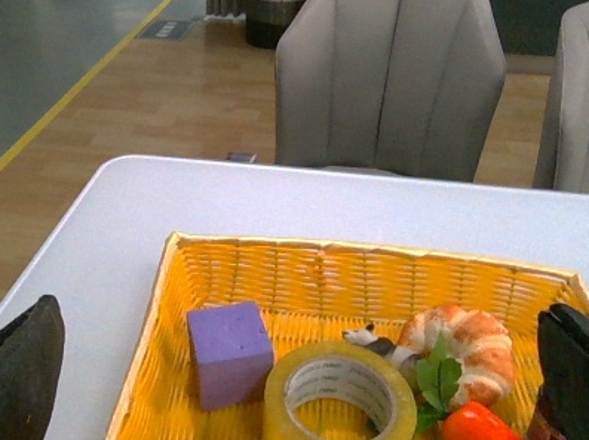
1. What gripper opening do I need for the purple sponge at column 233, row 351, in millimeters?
About 57 mm.
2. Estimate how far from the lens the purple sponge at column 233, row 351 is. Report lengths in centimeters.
Its depth is about 44.4 cm.
